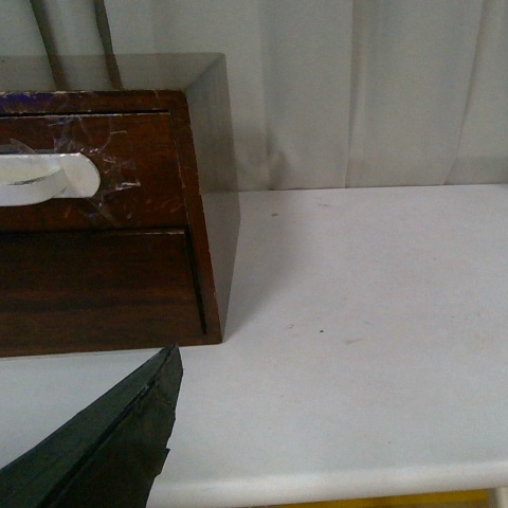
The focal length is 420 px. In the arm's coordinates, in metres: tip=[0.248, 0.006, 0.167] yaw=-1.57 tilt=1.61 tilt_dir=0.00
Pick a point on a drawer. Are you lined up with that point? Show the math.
Drawer: at (68, 291)
Spot straight below the gripper: below the image
Offset right in the image ~ -0.202 m
Offset up in the image ~ 0.201 m
Image right, in the arm's axes = (cos(yaw), sin(yaw)) = (cos(-1.57), sin(-1.57)) = (0.001, -1.000)
Image up, in the arm's axes = (-sin(yaw), cos(yaw)) = (1.000, 0.001)
Move = offset right * image right + offset up * image up = -0.202 * (0.001, -1.000) + 0.201 * (1.000, 0.001) = (0.201, 0.202) m
Target = tip + move = (0.248, 0.006) + (0.201, 0.202) = (0.449, 0.208) m
Distance to move = sqrt(0.201**2 + 0.202**2) = 0.285 m
Lined up (within 0.02 m)? 0.285 >= 0.02, so no
